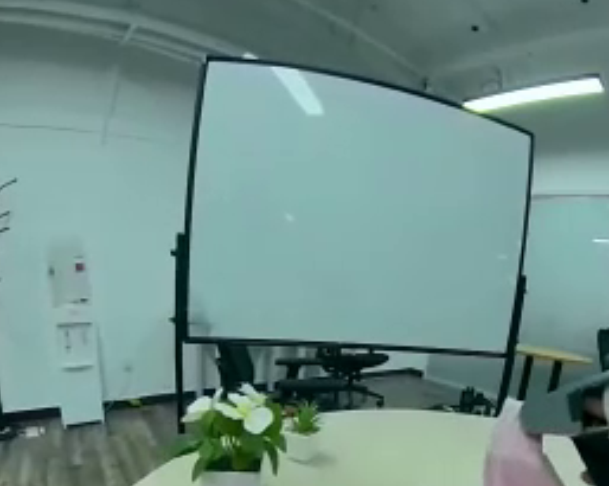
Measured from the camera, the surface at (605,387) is 0.15 metres away.
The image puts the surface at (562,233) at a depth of 3.38 metres.
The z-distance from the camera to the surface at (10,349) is 2.07 metres.
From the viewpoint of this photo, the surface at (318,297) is 1.14 metres away.
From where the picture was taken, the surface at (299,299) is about 1.13 metres away.
